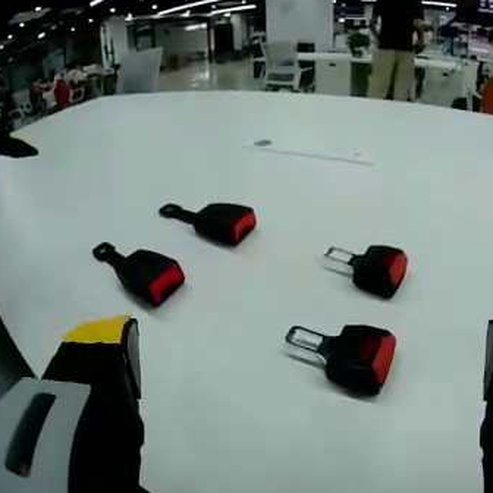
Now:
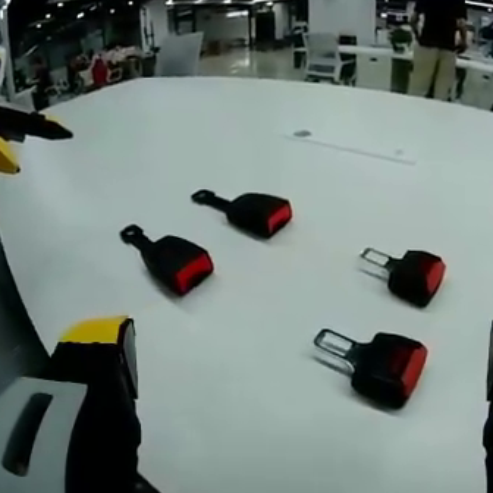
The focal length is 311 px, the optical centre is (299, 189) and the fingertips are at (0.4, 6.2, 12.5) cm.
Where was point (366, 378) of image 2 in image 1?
[339, 368]
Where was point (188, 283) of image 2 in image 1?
[162, 294]
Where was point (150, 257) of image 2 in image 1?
[123, 272]
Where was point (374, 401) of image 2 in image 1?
[349, 390]
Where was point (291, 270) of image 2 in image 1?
[258, 275]
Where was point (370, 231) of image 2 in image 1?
[333, 230]
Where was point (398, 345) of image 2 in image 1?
[367, 335]
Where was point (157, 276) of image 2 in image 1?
[131, 290]
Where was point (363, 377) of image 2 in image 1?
[335, 368]
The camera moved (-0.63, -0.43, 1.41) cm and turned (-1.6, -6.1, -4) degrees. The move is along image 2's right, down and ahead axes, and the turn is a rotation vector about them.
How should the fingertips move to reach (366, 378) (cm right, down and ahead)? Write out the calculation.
Match in image 1: (339, 368)
Lens distortion: too large to triangulate
Estimated depth ~ 18.8 cm
Right of the camera ~ 4.8 cm
Down from the camera ~ 13.5 cm
Offset = (right, down, depth) - fingertips = (4.8, 13.5, 18.8) - (0.4, 6.2, 12.5) = (4.4, 7.3, 6.3) cm
Between the fingers? no
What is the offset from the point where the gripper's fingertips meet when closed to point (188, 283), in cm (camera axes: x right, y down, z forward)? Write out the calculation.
Match in image 1: (162, 294)
Lens distortion: too large to triangulate
Estimated depth ~ 28.2 cm
Right of the camera ~ -10.8 cm
Down from the camera ~ 9.3 cm
Offset = (right, down, depth) - fingertips = (-10.8, 9.3, 28.2) - (0.4, 6.2, 12.5) = (-11.2, 3.1, 15.7) cm
Between the fingers? no
